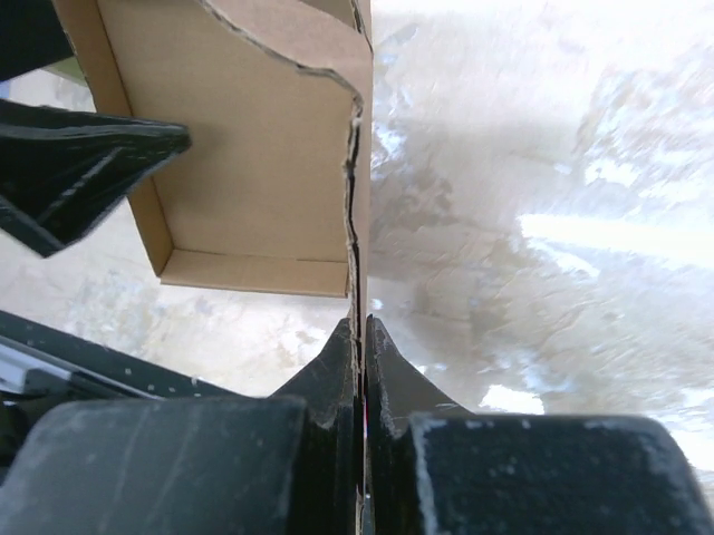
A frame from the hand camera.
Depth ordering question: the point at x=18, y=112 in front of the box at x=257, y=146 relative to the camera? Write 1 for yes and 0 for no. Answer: 1
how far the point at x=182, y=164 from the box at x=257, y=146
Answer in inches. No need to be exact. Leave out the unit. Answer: 2
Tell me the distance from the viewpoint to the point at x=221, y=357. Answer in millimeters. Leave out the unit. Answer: 414
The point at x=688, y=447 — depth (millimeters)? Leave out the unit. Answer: 265
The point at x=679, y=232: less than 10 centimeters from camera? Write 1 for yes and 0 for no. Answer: 0
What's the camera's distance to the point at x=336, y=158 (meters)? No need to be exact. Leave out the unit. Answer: 0.25
